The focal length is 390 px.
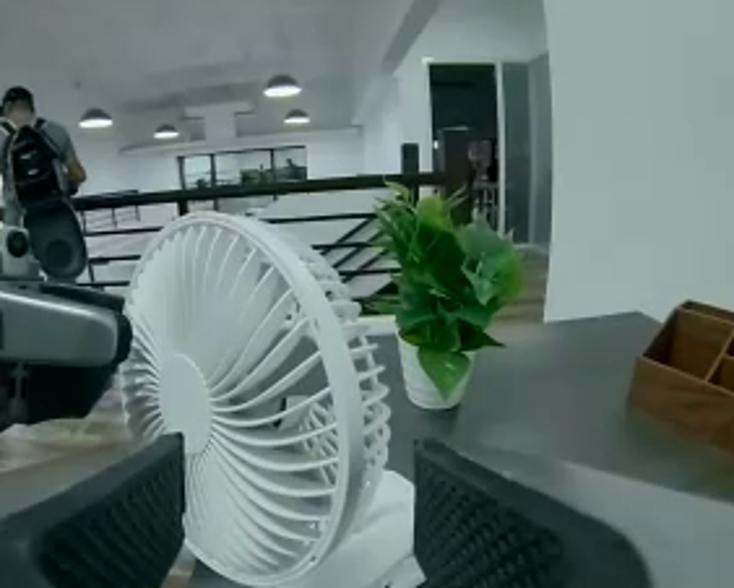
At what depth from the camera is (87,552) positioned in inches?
2.11

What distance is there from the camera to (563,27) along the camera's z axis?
0.942 metres

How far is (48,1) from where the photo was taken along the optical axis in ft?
8.978

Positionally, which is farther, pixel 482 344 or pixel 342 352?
pixel 482 344

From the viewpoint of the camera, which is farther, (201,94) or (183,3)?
(201,94)

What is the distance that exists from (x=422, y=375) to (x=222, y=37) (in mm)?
5784

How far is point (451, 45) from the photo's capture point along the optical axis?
397.5 centimetres

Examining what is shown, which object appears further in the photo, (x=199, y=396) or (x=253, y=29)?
(x=253, y=29)

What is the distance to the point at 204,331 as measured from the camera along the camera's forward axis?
12.2 centimetres

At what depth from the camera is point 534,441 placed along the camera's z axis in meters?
0.466

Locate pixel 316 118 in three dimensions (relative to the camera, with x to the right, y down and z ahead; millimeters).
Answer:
(-626, -2356, 4924)

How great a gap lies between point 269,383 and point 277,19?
5.672 metres

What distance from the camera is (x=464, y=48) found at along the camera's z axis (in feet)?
13.217

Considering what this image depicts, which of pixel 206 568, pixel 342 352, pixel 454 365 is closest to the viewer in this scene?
pixel 342 352

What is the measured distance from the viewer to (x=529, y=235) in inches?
193.02

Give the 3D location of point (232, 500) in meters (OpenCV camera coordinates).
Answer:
(-0.044, 0.074, 0.127)

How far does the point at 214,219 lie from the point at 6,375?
7.25 inches

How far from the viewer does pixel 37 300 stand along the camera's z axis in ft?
0.439

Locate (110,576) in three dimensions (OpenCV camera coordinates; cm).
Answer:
(-4.7, 5.8, 5.9)

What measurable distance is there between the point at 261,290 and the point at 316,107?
17.725 feet

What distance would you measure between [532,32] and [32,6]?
5797 millimetres

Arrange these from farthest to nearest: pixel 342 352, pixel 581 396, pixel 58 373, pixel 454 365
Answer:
1. pixel 581 396
2. pixel 454 365
3. pixel 58 373
4. pixel 342 352

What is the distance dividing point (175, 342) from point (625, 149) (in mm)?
1035
